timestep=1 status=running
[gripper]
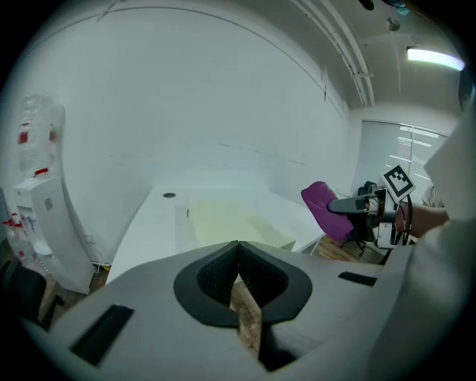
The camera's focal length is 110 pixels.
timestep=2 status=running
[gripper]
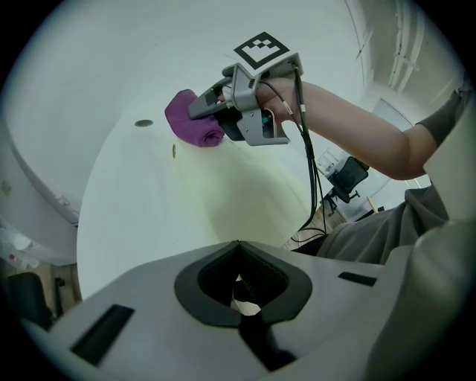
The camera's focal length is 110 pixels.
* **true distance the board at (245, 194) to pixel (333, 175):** 2.827 m.
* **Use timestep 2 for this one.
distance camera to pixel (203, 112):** 0.157 m.
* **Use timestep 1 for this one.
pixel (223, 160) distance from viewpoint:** 0.753 m.
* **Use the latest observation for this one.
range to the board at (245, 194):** 0.261 m.
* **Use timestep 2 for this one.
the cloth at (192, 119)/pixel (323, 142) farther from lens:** Pixel (323, 142).
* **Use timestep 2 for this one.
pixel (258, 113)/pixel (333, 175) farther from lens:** Pixel (333, 175).
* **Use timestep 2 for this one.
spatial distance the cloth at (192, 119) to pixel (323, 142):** 2.588 m.
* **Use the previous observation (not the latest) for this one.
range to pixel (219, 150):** 0.720 m.
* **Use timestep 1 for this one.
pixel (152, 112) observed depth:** 0.465 m.
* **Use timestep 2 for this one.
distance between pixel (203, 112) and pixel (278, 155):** 0.433 m.
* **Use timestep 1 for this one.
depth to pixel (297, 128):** 1.011 m.
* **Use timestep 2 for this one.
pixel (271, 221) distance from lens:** 0.236 m.
